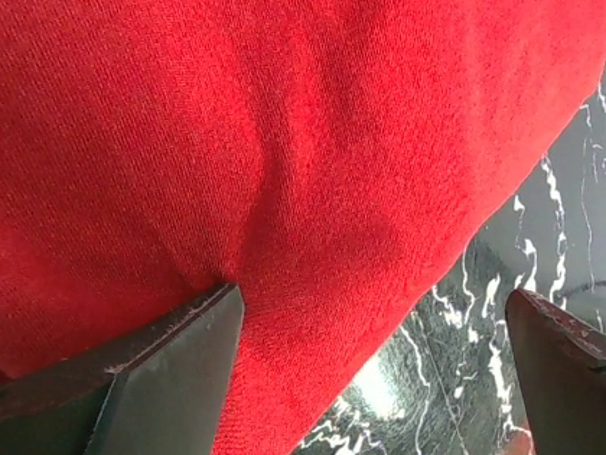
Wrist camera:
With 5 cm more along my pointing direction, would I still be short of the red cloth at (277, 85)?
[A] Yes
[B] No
[B] No
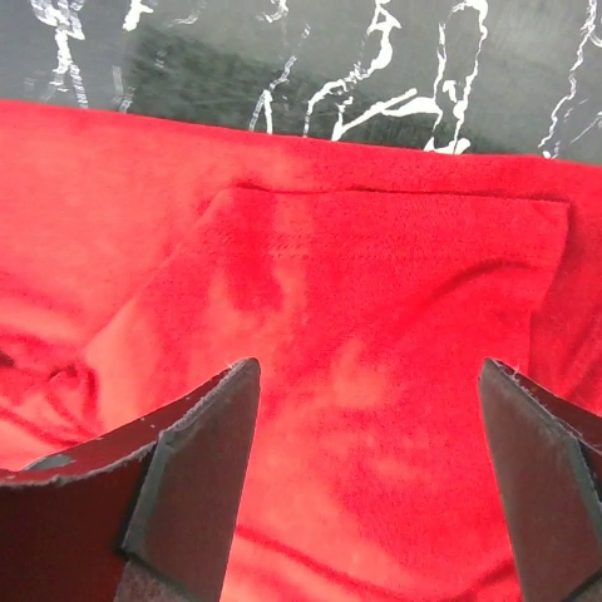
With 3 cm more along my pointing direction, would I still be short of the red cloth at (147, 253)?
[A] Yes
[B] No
[A] Yes
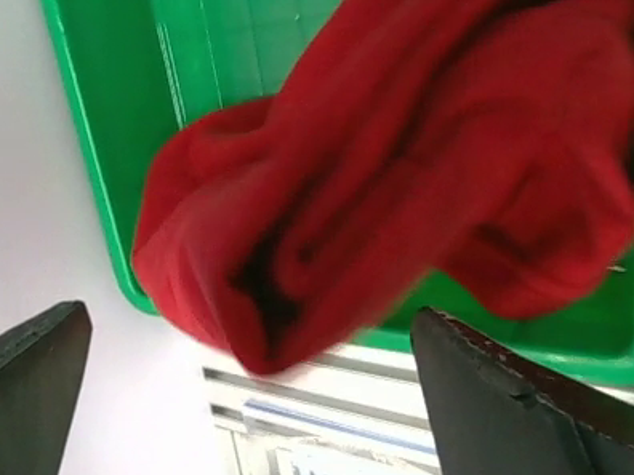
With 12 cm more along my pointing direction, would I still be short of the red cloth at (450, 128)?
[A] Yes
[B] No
[B] No
